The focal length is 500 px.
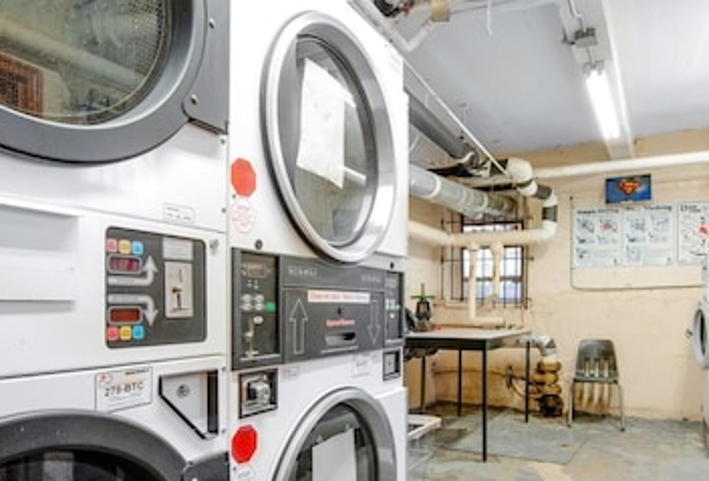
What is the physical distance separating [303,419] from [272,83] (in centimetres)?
76

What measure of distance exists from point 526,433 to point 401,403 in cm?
314

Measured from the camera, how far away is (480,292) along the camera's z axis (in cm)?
565

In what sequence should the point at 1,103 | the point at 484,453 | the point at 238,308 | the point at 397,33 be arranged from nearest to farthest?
1. the point at 1,103
2. the point at 238,308
3. the point at 397,33
4. the point at 484,453

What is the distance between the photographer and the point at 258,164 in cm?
112

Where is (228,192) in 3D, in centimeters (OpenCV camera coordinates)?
(-24, -9, 104)

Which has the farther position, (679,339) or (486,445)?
(679,339)

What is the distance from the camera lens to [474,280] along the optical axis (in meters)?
5.29

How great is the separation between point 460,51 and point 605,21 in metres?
0.95

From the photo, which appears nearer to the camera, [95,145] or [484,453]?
[95,145]

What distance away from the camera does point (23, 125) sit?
0.73m

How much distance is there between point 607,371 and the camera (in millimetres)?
4576

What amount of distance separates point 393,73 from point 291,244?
32.9 inches

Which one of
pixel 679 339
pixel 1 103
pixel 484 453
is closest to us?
pixel 1 103

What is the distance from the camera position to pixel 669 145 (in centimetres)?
484

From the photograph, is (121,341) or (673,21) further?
(673,21)

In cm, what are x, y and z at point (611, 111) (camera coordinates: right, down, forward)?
(188, -91, 368)

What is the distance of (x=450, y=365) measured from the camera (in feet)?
18.9

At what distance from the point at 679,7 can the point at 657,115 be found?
1802 mm

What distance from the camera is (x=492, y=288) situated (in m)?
5.36

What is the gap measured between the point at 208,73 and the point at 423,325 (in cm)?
388

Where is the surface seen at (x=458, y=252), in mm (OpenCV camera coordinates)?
(1261, 184, 5939)

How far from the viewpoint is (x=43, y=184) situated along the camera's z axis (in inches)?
29.6
